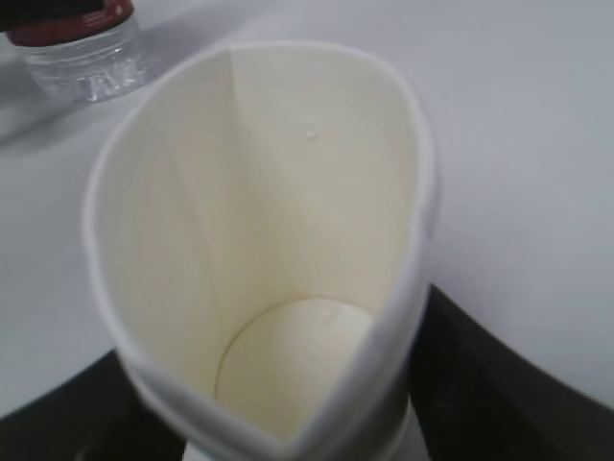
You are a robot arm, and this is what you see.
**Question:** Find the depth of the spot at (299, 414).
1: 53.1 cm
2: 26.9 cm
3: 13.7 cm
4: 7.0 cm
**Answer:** 3

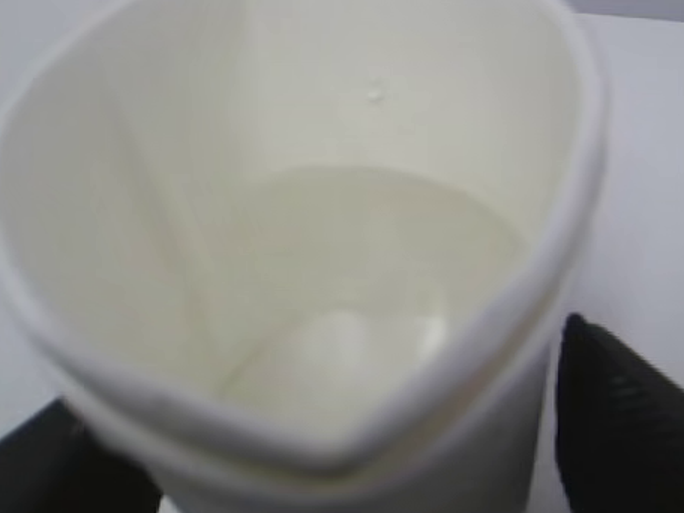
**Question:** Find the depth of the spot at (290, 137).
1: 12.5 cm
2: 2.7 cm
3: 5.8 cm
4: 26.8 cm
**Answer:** 1

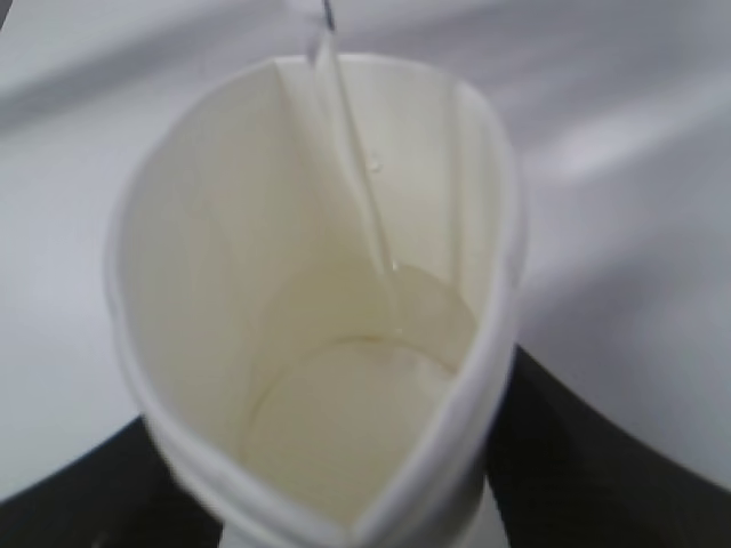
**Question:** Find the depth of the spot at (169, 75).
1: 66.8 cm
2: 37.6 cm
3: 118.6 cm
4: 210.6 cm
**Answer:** 2

